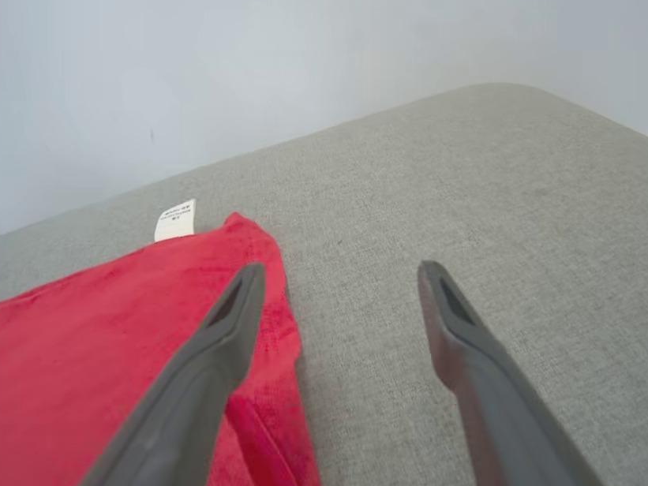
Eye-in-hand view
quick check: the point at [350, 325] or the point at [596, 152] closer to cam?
the point at [350, 325]
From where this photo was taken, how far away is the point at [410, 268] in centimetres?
approximately 21 cm
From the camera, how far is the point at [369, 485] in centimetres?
approximately 14 cm
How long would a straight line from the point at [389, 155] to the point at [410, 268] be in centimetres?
approximately 14 cm
